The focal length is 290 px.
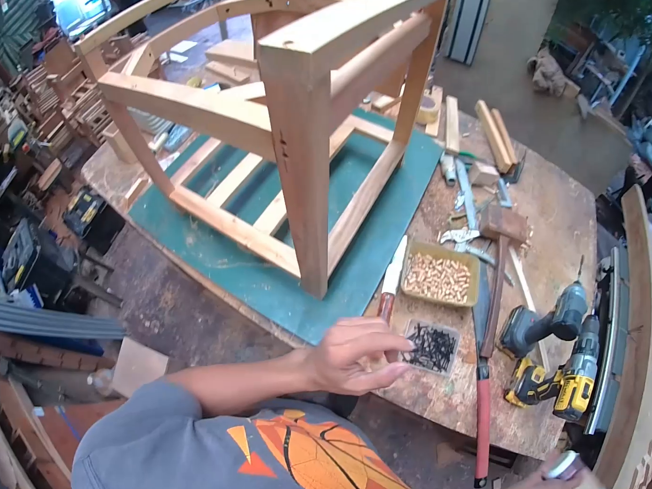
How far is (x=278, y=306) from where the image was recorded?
0.581m

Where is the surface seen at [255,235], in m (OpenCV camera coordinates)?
(-0.136, -0.018, 0.552)

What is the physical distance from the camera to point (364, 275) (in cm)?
60.7

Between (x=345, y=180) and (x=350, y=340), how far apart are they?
0.509 meters

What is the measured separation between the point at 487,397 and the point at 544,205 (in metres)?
0.638

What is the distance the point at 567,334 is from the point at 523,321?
0.151 metres

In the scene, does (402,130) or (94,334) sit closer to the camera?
(402,130)

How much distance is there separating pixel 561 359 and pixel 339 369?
2.175 feet

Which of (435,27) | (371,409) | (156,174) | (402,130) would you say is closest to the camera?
(435,27)

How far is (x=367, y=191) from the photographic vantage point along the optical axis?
59.4 centimetres

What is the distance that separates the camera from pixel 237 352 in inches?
54.10

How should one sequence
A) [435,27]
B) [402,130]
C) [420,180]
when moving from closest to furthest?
[435,27], [402,130], [420,180]

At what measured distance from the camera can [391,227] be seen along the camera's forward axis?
0.665 meters

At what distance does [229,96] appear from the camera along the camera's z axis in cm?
23.9

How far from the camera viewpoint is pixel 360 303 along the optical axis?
1.902ft

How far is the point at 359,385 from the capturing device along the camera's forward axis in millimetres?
289

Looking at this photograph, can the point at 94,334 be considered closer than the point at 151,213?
No

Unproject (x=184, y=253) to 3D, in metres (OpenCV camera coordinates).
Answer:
(-0.335, 0.022, 0.633)

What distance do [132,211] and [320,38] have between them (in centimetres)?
78.6

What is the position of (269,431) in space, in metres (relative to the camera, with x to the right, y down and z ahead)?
(-0.051, 0.169, 0.220)

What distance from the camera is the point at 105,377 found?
106.7cm

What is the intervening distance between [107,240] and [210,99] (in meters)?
1.965

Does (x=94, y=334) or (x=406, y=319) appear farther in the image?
(x=94, y=334)
